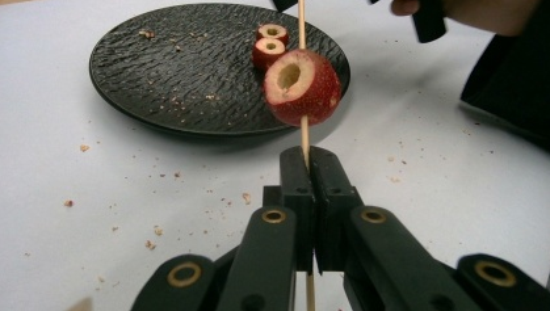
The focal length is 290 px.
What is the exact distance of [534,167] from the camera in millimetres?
215

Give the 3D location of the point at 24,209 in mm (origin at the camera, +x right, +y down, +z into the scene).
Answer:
(-135, 29, 152)

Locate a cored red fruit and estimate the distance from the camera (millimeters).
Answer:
(299,87), 93 millimeters

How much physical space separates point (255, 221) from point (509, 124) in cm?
28.4

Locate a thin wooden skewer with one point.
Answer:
(302, 29)

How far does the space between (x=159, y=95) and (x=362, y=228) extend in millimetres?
186

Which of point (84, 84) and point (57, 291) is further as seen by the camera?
point (84, 84)

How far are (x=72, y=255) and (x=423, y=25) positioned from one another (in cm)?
29.5

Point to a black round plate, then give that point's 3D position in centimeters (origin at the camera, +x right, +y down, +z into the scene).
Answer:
(160, 76), at (-9.0, -6.2, 22.5)

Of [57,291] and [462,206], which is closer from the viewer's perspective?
[57,291]

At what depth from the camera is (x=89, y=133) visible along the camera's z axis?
0.634 feet

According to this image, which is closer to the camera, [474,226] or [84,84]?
[474,226]

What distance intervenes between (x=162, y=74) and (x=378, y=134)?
179mm

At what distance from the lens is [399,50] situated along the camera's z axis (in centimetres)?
32.9

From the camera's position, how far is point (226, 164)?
7.37 inches

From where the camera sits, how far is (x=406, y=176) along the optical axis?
0.643ft

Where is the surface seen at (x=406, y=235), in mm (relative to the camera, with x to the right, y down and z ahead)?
(29, 18, 63)

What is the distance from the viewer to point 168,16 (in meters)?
0.280

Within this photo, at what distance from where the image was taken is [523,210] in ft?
0.607

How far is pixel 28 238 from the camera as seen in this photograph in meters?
0.142
